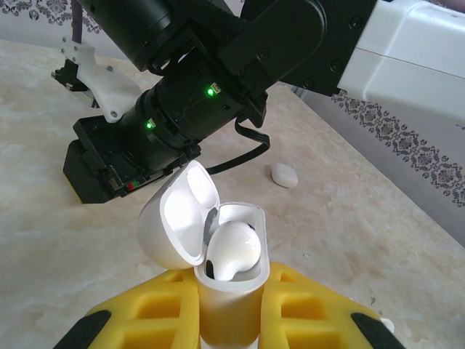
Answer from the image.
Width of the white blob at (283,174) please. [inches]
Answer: Close to 1.8 in.
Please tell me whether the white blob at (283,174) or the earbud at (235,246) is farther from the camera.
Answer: That would be the white blob.
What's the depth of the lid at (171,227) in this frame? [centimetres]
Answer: Depth: 7.6 cm.
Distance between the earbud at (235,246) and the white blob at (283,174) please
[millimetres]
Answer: 399 mm or so.
